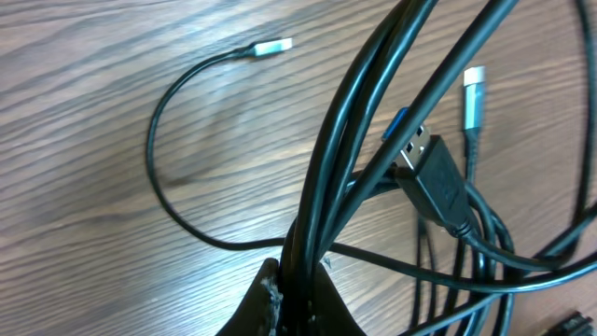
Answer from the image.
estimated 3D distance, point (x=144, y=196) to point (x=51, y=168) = 5.9 cm
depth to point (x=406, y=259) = 31.8 cm
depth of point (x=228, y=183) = 24.2 cm
